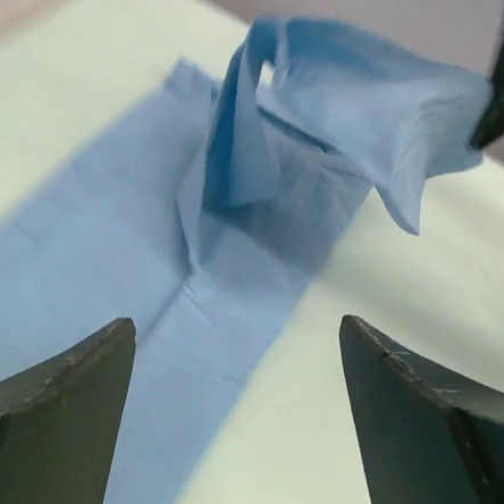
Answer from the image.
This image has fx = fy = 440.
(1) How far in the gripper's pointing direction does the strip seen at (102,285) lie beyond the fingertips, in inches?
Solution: 5.6
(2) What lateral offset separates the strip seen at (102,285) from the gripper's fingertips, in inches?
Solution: left: 4.3
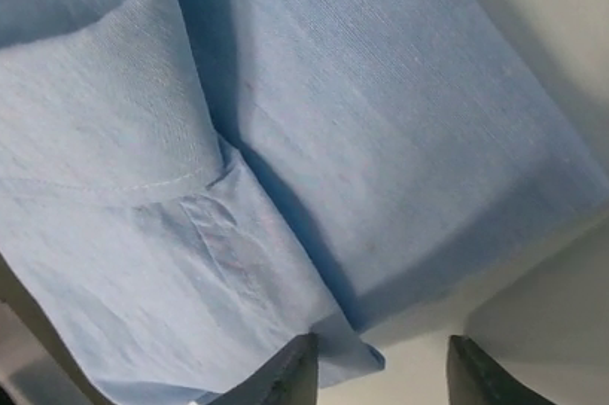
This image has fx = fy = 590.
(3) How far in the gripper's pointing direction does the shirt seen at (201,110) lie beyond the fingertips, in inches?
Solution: 1.3
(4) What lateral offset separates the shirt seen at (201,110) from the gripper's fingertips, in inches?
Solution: left: 1.6
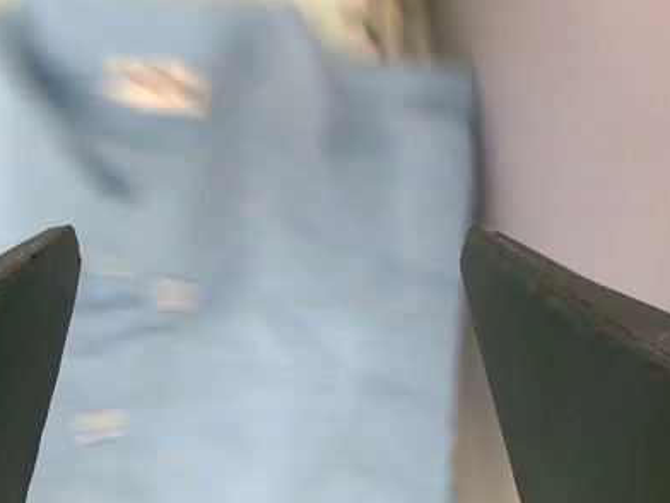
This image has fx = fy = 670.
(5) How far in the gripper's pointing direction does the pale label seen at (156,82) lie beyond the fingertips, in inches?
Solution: 6.5
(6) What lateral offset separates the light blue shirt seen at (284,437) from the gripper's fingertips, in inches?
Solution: right: 0.2
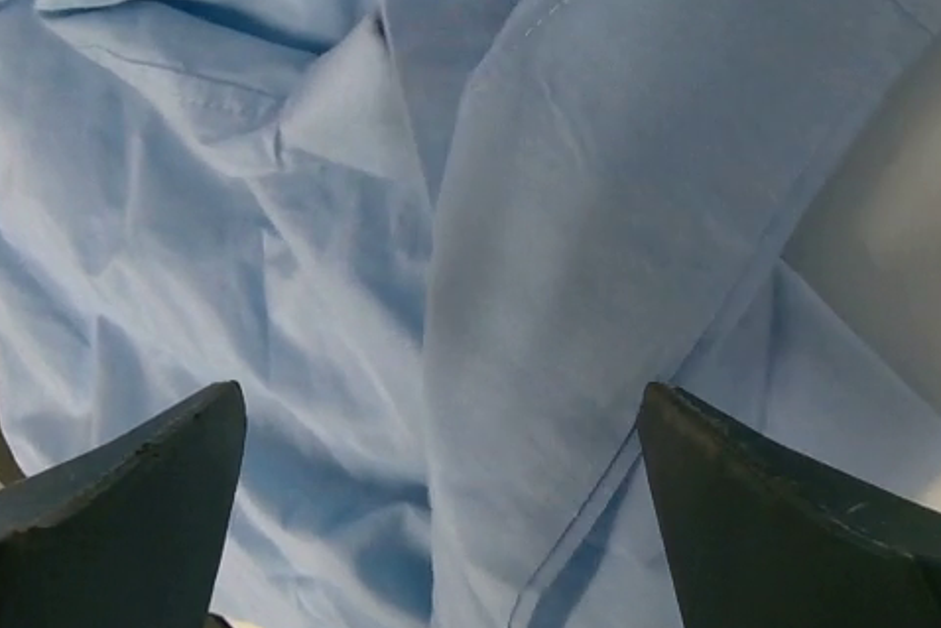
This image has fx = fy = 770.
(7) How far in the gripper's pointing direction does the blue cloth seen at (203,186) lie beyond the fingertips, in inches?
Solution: 4.8
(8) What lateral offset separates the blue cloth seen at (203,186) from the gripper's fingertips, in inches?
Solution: left: 3.3
